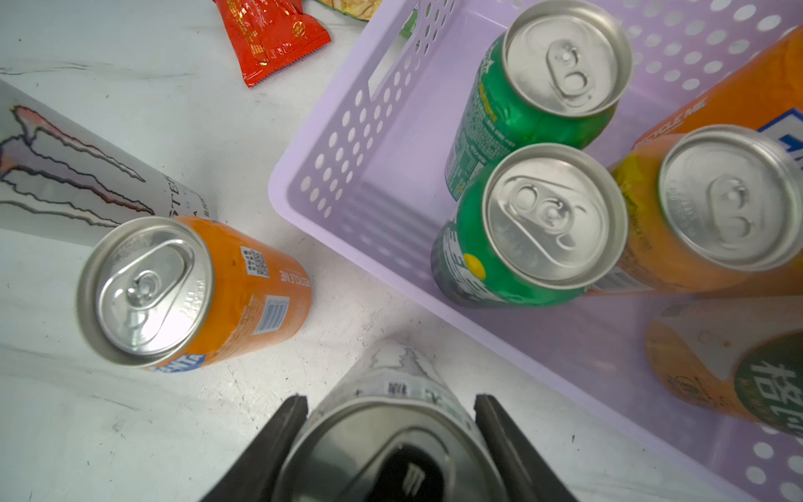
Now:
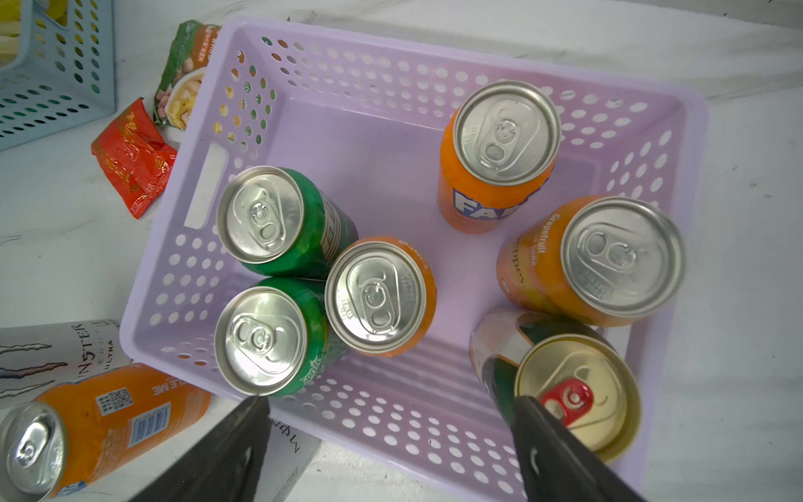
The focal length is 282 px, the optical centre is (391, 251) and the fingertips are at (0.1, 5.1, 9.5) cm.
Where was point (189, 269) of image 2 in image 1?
[347, 140]
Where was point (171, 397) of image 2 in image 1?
[291, 292]
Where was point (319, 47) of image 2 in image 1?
out of view
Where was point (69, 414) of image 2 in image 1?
[216, 252]
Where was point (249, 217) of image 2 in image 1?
[548, 58]
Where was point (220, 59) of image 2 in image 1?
out of view
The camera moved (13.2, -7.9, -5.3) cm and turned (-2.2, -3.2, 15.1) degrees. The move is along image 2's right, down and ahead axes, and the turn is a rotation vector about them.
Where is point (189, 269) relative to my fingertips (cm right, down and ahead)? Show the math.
Same point in image 1: (347, 140)
Lens distortion: small
Corrected for the turn = (347, 140) rotated by (2.2, 3.2, -15.1) degrees = (333, 142)
Disparity in x = 333 - 189 = 144 px
Pixels from centre = 333 - 391 = -58 px
Depth = (focal length * move right - pixels from centre * move ahead) / disparity = (282 * 13.2 - (-58) * (-5.3)) / 144 = (3722.4 - 307.4) / 144 = 3415 / 144 = 23.7 cm
Right of the camera = (x - centre x) * depth / focal length = (189 - 391) * 23.7 / 282 = -17.0 cm
Down from the camera = (y - centre y) * depth / focal length = (269 - 251) * 23.7 / 282 = 1.5 cm
Offset = (right, down, depth) - fingertips = (-17.0, 1.5, 23.7) - (0.1, 5.1, 9.5) = (-17.1, -3.6, 14.2) cm
If I closed now, would that point be between the fingertips? no
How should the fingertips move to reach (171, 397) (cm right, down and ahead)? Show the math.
Same point in image 1: (291, 292)
Lens distortion: small
Corrected for the turn = (291, 292) rotated by (2.2, 3.2, -15.1) degrees = (321, 303)
Disparity in x = 321 - 171 = 150 px
Pixels from centre = 321 - 391 = -70 px
Depth = (focal length * move right - pixels from centre * move ahead) / disparity = (282 * 13.2 - (-70) * (-5.3)) / 150 = (3722.4 - 371) / 150 = 3351.4 / 150 = 22.3 cm
Right of the camera ~ -17.5 cm
Down from the camera ~ 10.8 cm
Offset = (right, down, depth) - fingertips = (-17.5, 10.8, 22.3) - (0.1, 5.1, 9.5) = (-17.6, 5.7, 12.8) cm
If I closed now, would that point be between the fingertips? no
